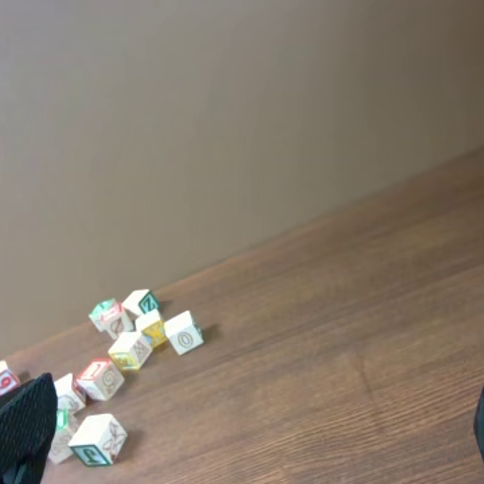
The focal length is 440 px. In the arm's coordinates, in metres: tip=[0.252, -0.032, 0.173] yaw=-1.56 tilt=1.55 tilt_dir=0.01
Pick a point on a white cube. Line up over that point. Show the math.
White cube: at (98, 441)
Where the gripper would land: below the picture
Error right in the picture ≈ -0.216 m
Error up in the picture ≈ 0.180 m
Picture right, in the arm's axes = (cos(yaw), sin(yaw)) = (cos(-1.56), sin(-1.56)) = (0.011, -1.000)
Picture up, in the arm's axes = (-sin(yaw), cos(yaw)) = (1.000, 0.011)
Move = error right * picture right + error up * picture up = -0.216 * (0.011, -1.000) + 0.180 * (1.000, 0.011) = (0.178, 0.218) m
Target = tip + move = (0.252, -0.032) + (0.178, 0.218) = (0.430, 0.186) m
Distance to move = sqrt(0.178^2 + 0.218^2) = 0.281 m
Lined up before the move (within 0.02 m)? 0.281 >= 0.02, so no
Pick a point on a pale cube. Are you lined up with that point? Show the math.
Pale cube: at (131, 350)
Where the gripper would land: below the picture
Error right in the picture ≈ -0.228 m
Error up in the picture ≈ 0.304 m
Picture right, in the arm's axes = (cos(yaw), sin(yaw)) = (cos(-1.56), sin(-1.56)) = (0.011, -1.000)
Picture up, in the arm's axes = (-sin(yaw), cos(yaw)) = (1.000, 0.011)
Move = error right * picture right + error up * picture up = -0.228 * (0.011, -1.000) + 0.304 * (1.000, 0.011) = (0.301, 0.231) m
Target = tip + move = (0.252, -0.032) + (0.301, 0.231) = (0.553, 0.199) m
Distance to move = sqrt(0.301^2 + 0.231^2) = 0.379 m
Lined up (within 0.02 m)? 0.379 >= 0.02, so no
